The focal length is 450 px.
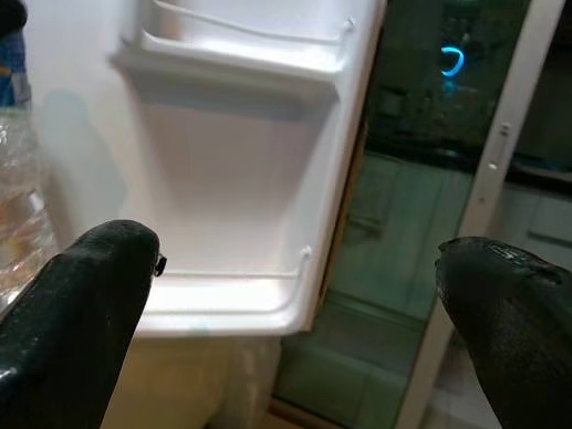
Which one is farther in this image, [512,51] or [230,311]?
[512,51]

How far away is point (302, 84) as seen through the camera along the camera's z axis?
37.8cm

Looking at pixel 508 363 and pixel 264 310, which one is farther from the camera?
pixel 264 310

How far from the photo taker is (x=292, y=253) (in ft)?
1.431

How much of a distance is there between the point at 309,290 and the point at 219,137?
16.4 cm

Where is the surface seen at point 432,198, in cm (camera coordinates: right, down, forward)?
(31.8, -3.6, 100.0)

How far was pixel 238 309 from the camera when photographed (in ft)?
1.389

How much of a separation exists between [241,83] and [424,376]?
0.897m

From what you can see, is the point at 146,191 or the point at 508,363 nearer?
the point at 508,363

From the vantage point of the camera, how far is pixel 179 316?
1.316 ft

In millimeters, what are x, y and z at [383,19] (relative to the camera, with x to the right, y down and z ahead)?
(79, -159, 366)

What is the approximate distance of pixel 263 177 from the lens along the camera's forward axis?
434 mm

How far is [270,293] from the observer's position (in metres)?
0.441

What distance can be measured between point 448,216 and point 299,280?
2.174 ft

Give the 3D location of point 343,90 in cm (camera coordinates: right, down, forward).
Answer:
(4.7, -10.3, 37.3)

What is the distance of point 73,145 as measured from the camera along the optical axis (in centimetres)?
37.0

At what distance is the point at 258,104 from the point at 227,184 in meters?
0.081

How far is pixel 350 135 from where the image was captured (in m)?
0.386

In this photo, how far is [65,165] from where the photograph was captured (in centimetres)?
37.3

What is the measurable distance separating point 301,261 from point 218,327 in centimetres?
9.7

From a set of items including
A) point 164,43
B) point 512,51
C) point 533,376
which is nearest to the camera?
point 533,376

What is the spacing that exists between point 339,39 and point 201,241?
0.735 ft

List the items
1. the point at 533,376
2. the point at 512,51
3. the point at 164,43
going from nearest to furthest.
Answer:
1. the point at 533,376
2. the point at 164,43
3. the point at 512,51
